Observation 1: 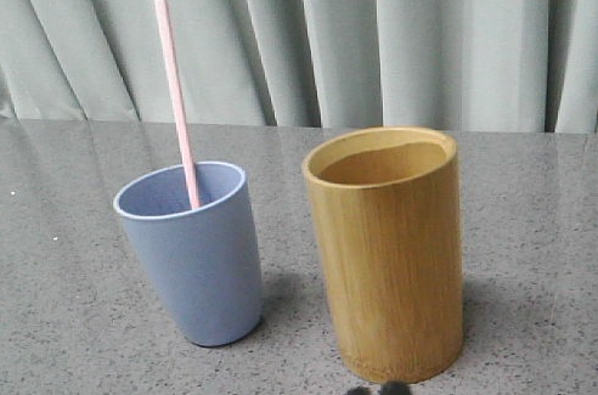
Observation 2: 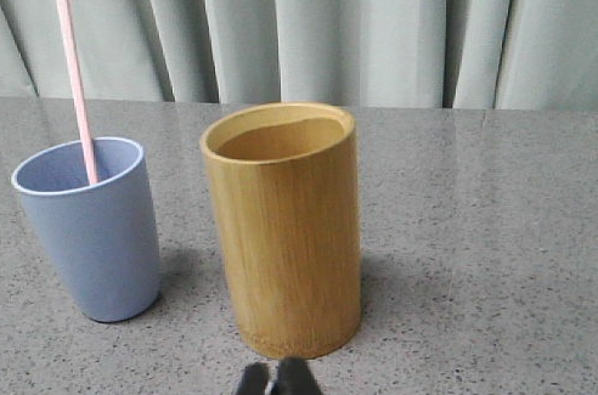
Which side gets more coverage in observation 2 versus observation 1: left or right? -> Right
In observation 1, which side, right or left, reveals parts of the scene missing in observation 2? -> Left
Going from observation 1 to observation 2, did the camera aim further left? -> No
